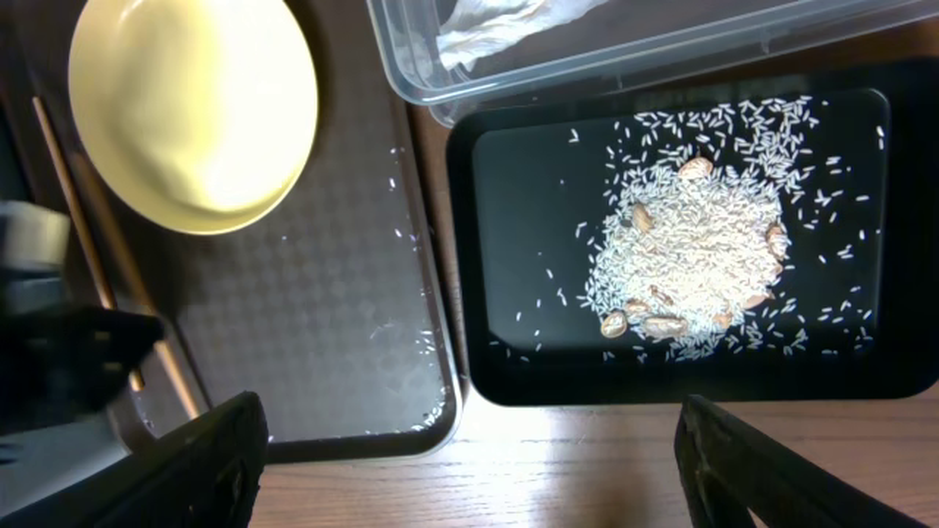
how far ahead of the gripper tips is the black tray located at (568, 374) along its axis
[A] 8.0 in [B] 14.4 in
[A]
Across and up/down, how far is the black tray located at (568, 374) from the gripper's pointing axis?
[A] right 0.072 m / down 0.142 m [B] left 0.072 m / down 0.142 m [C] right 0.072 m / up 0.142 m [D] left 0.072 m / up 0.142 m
[A]
